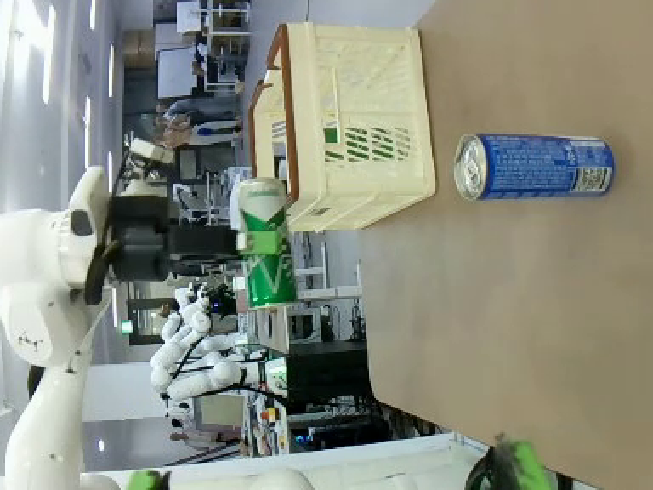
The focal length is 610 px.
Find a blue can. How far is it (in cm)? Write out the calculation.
Location: (536, 164)
Edges: (534, 136), (534, 198)
Size in the image = 198 - 136 = 62 px
True size ≈ 5.0 cm
Depth = focal length · true size / size in the image = 610 · 5.0 / 62 = 49.2 cm
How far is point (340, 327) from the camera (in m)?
4.055
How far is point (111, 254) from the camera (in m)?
0.567
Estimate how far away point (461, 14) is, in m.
0.709
